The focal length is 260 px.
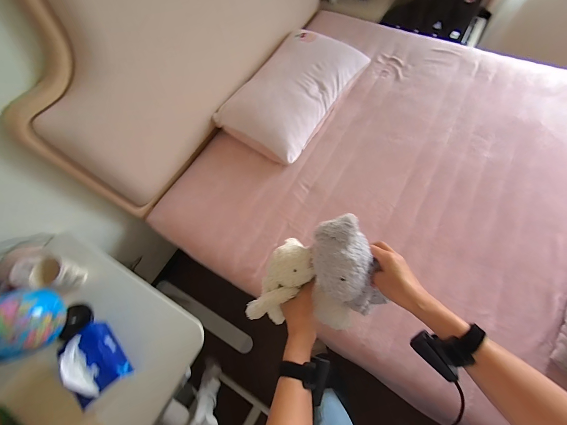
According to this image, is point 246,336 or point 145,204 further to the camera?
point 246,336

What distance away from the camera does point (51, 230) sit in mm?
821

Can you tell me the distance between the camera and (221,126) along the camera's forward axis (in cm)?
109.4

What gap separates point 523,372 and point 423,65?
4.464ft

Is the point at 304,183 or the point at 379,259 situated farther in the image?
the point at 304,183

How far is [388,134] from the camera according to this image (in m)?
1.096

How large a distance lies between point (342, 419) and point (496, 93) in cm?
140.1

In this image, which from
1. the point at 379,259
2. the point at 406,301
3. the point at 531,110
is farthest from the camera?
the point at 531,110

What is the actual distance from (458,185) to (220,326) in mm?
1226

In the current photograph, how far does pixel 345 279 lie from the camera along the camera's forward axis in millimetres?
416

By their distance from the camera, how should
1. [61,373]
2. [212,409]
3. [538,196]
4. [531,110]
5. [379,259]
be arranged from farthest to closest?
[531,110] → [538,196] → [212,409] → [61,373] → [379,259]

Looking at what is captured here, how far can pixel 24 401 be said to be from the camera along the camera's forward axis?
631mm

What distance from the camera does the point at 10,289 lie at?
69.2 cm

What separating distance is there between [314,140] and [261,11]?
0.769 meters

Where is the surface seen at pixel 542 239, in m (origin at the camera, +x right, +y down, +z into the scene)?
(0.881, 0.091, 0.872)

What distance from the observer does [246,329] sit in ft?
4.233

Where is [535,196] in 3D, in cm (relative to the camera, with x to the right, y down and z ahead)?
(93.5, -5.8, 94.8)

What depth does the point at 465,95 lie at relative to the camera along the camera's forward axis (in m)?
1.118

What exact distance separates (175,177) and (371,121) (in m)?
0.883

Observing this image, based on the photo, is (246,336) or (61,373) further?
(246,336)

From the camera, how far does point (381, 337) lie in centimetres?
78.4

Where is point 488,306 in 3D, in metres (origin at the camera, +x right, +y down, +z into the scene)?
(0.624, 0.285, 0.777)

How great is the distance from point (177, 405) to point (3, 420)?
418 millimetres
